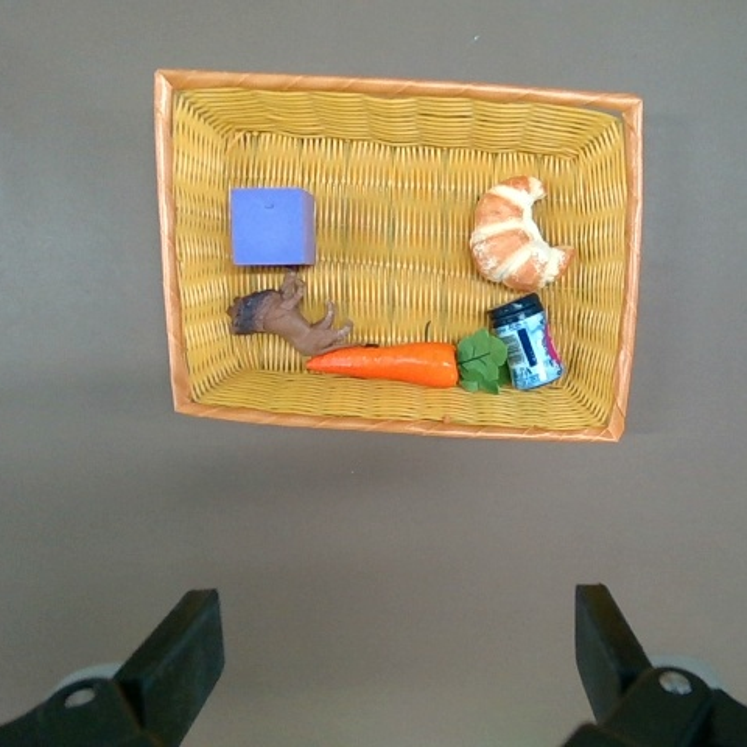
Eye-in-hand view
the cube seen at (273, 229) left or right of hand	Left
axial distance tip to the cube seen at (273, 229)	35.6 cm
